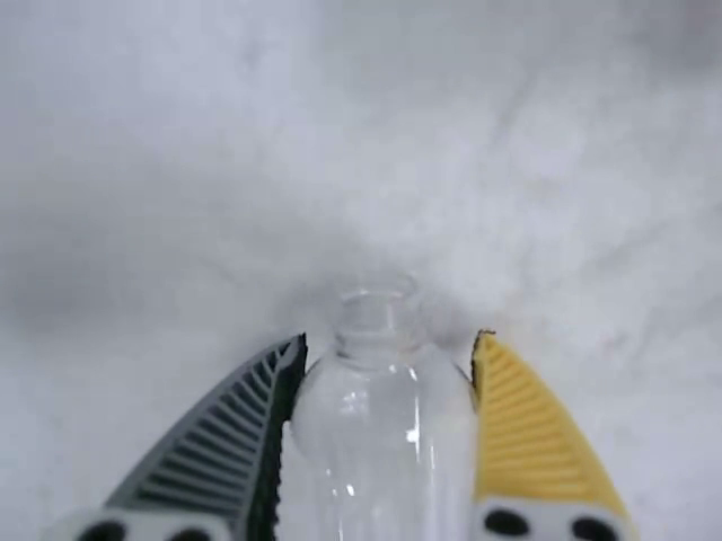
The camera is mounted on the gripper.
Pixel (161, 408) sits 13.7 cm from the camera.
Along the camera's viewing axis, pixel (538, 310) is 12.8 cm out.
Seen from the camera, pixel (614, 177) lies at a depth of 11.6 cm.
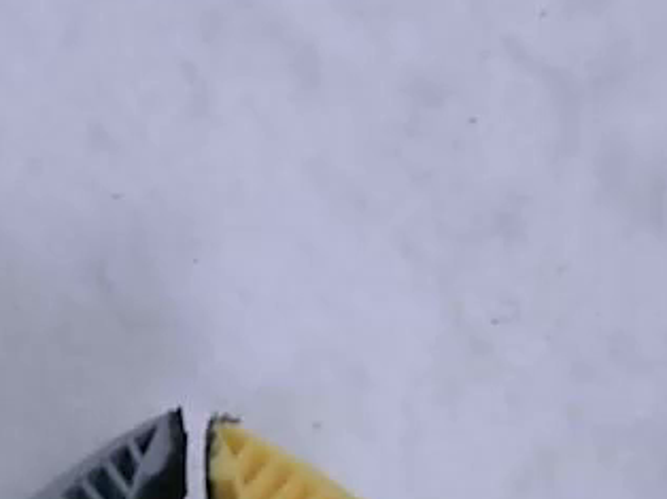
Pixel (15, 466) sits 14.8 cm from the camera.
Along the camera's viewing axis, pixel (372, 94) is 15.3 cm out.
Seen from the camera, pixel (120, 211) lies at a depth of 15.0 cm.
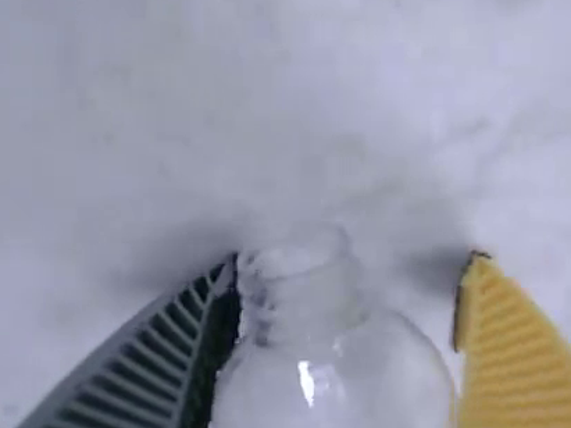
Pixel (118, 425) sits 8.8 cm from the camera.
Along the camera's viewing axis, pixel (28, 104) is 10.8 cm out.
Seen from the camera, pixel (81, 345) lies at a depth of 12.6 cm.
